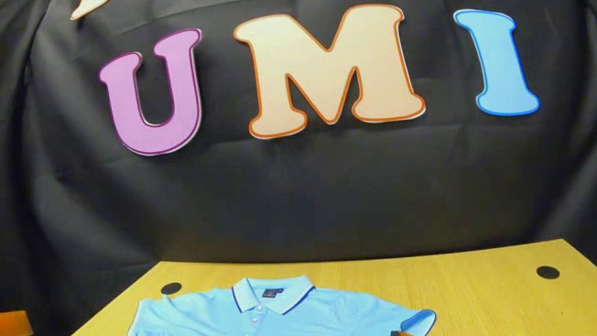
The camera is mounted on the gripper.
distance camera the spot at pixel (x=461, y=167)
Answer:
~56.6 centimeters
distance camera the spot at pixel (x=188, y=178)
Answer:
~64.9 centimeters
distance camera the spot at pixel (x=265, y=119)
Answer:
~59.8 centimeters
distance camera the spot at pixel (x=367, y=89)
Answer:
~56.8 centimeters
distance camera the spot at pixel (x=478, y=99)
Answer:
~53.9 centimeters
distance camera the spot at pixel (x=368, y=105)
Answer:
~57.4 centimeters
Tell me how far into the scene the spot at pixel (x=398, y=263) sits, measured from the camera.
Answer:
~57.4 centimeters
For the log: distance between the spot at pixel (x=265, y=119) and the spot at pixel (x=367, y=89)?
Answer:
~21.9 centimeters
